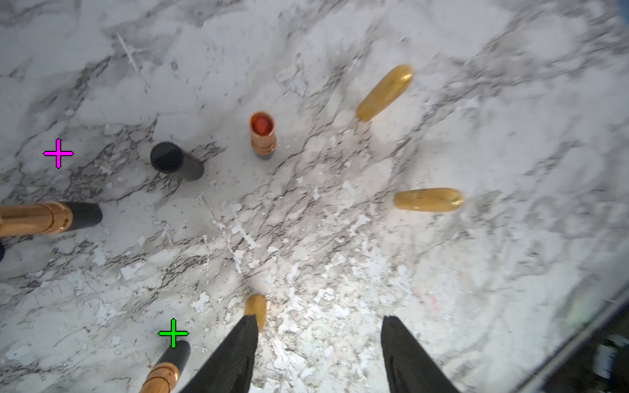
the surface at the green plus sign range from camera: 7.3 inches.
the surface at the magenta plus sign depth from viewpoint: 6.6 inches.
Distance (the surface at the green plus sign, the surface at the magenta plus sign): 6.3 inches.
